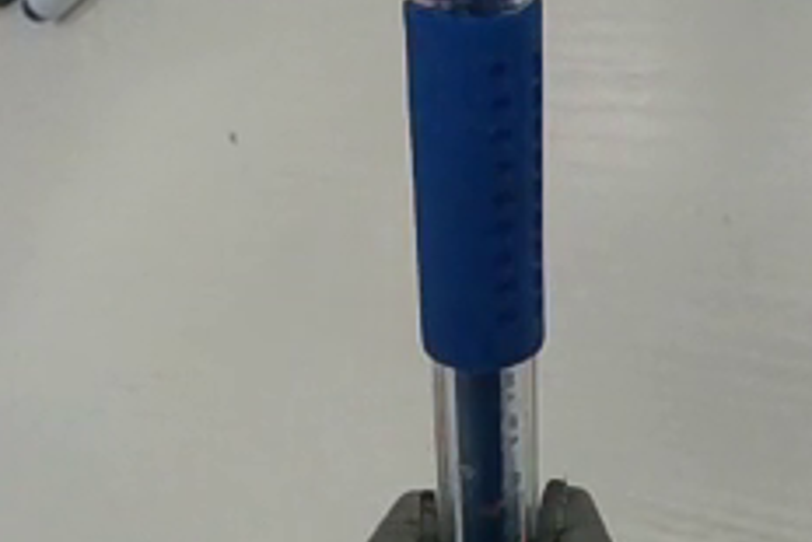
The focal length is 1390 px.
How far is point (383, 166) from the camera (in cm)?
28.3
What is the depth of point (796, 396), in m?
0.23
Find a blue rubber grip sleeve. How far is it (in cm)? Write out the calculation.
Pixel: (477, 183)
Endpoints: (473, 12), (477, 366)
Size in pixels = √((477 - 473)² + (366 - 12)²) = 354 px
Actual size ≈ 2.8 cm
Depth = focal length · actual size / size in pixels = 1390 · 2.8 / 354 = 11.0 cm
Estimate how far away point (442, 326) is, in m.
0.11
